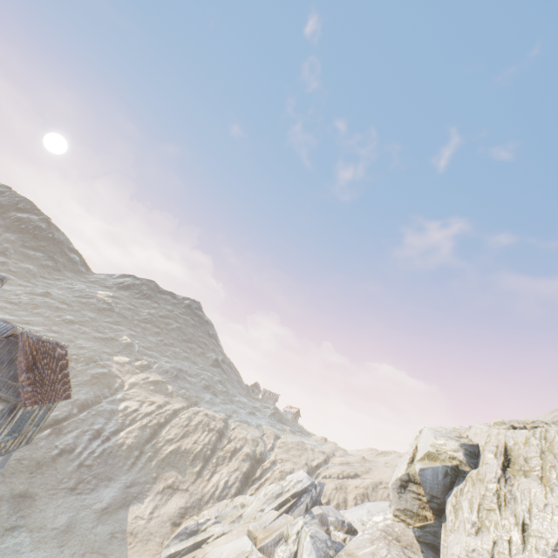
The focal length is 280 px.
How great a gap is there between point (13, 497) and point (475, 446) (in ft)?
136

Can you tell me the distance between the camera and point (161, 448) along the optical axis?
40.8 metres

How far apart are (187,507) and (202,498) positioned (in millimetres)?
2513

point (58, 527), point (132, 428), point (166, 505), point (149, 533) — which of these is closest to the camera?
point (58, 527)

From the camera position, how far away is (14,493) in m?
26.6

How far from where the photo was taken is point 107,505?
29859mm

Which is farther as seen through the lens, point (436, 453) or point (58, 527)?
point (58, 527)

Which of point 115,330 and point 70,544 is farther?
point 115,330

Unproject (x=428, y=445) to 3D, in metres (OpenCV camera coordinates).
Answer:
(13.15, 14.68, 24.53)

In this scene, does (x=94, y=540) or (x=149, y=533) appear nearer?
(x=94, y=540)

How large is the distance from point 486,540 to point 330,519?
15096mm

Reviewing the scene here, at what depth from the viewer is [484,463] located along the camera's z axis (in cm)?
2019

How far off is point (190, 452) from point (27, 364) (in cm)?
3493

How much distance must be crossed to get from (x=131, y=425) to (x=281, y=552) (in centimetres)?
2998

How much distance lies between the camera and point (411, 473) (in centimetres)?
2488

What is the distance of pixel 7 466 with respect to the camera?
28344 mm

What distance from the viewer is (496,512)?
1695 centimetres

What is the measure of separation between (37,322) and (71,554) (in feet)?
157

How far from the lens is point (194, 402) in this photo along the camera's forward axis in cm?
6028

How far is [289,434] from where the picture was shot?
67.1 meters

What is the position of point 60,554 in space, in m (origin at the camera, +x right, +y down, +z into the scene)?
(-18.48, 23.28, 23.61)

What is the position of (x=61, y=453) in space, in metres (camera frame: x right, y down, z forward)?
(-25.39, 20.40, 32.56)

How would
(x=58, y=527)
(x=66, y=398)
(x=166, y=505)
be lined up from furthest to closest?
(x=166, y=505) → (x=58, y=527) → (x=66, y=398)
